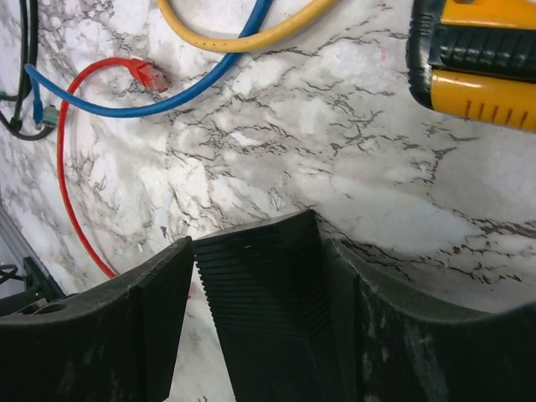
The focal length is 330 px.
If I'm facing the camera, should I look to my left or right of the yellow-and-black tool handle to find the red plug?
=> right
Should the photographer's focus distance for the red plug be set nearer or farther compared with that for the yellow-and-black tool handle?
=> farther
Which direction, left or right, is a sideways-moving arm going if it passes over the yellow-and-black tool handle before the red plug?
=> left
